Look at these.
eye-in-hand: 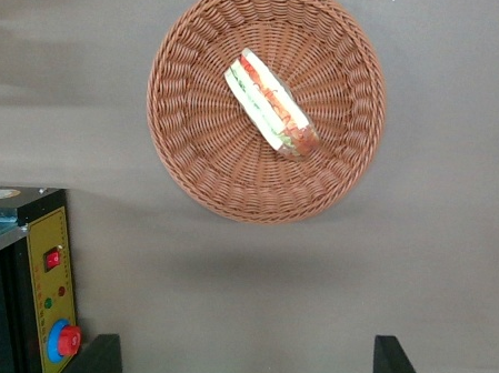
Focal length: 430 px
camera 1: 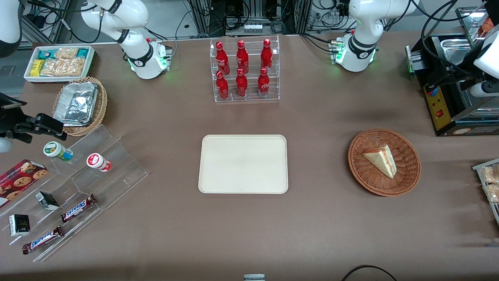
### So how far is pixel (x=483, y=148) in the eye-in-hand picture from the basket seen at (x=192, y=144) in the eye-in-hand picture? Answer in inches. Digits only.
15.7

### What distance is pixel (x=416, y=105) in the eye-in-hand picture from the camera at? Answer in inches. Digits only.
22.4

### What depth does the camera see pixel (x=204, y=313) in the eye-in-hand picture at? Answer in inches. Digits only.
25.9

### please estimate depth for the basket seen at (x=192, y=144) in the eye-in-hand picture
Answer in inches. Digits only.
23.3

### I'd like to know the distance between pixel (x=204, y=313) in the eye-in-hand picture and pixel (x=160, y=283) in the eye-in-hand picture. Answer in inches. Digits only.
3.1

